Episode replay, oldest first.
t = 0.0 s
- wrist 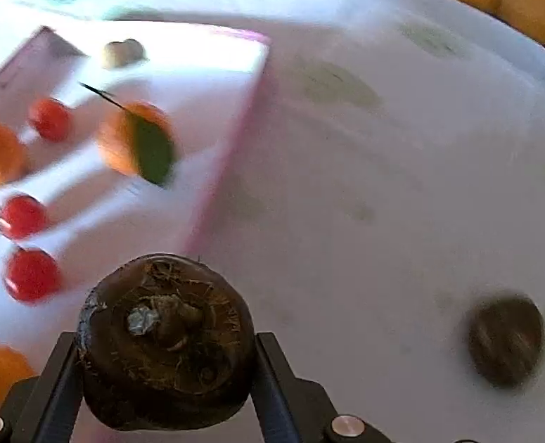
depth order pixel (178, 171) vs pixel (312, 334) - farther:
pixel (178, 171)
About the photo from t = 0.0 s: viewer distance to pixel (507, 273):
21.9 centimeters
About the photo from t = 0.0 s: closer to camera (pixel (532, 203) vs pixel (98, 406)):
pixel (98, 406)
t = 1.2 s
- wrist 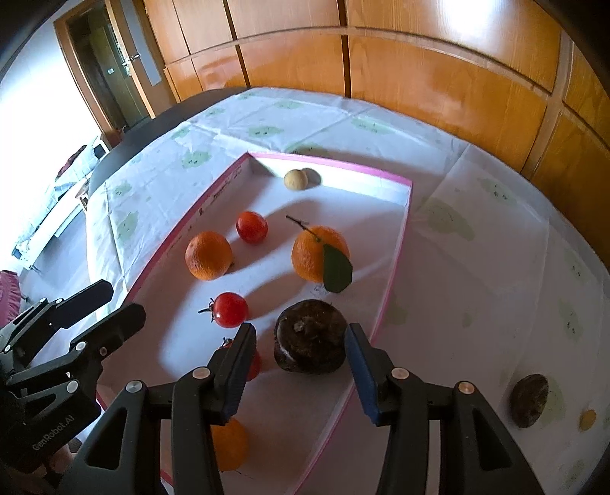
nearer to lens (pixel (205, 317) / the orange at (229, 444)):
the orange at (229, 444)
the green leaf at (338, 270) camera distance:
15.2 centimeters
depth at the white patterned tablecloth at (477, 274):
16.6 centimeters
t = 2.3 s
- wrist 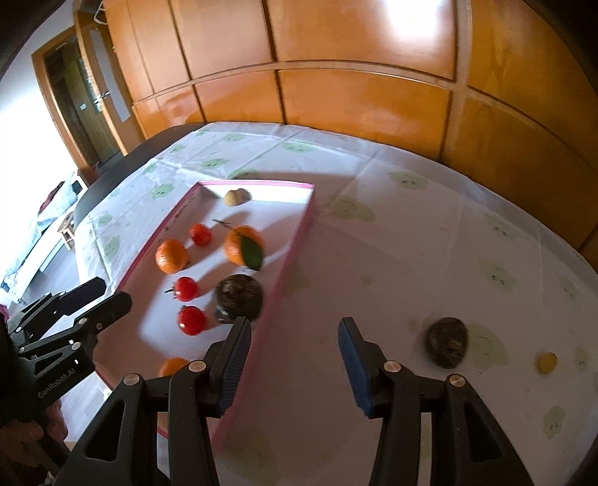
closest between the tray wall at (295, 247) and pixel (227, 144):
the tray wall at (295, 247)
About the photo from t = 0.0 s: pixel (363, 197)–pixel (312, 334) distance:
8.3 centimeters
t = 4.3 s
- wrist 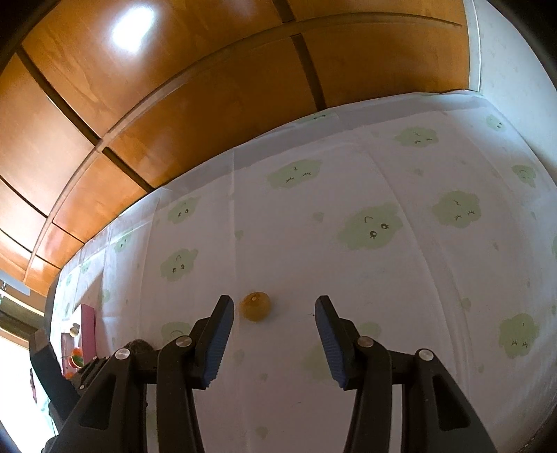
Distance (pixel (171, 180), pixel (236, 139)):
16.3 centimeters
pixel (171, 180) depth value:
39.4 centimeters
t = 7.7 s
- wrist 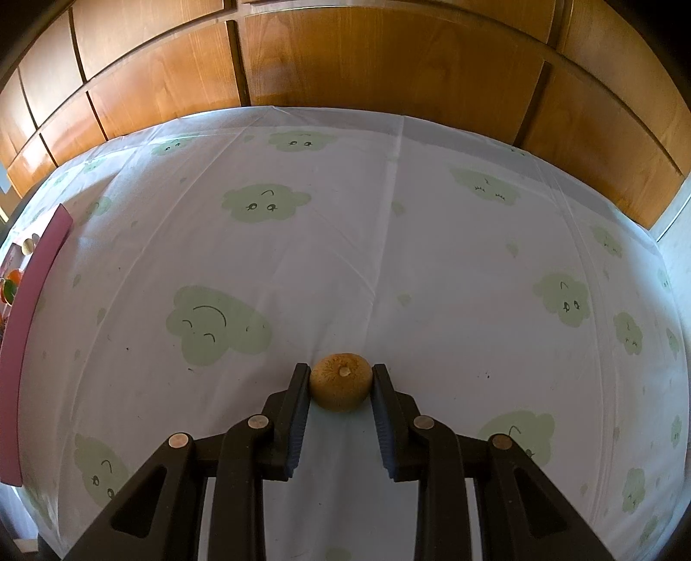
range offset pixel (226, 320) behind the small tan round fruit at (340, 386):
3.1 centimeters
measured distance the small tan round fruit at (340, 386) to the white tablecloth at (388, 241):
9.7 centimeters
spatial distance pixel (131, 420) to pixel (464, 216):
25.5 centimeters
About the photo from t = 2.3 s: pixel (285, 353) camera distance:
18.7 centimeters
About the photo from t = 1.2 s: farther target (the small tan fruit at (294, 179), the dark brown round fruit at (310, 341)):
the small tan fruit
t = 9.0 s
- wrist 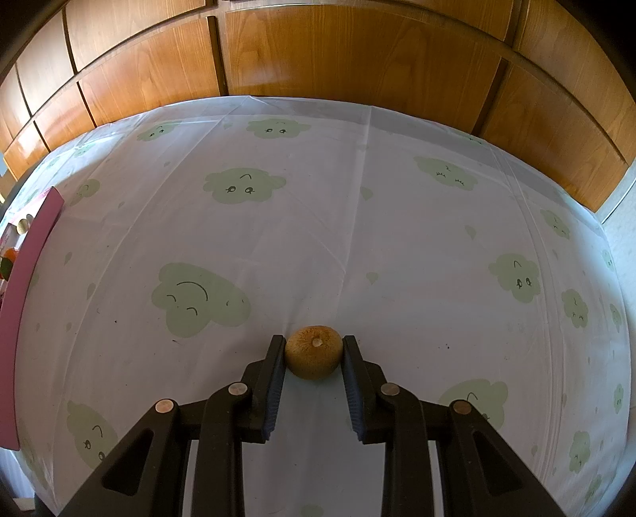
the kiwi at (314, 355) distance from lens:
10.2 centimeters
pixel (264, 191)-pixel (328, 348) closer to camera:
pixel (328, 348)
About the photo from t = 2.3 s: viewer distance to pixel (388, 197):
28.6 centimeters
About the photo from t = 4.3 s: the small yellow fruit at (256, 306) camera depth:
17.7 centimeters
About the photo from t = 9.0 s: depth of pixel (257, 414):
6.9 centimeters
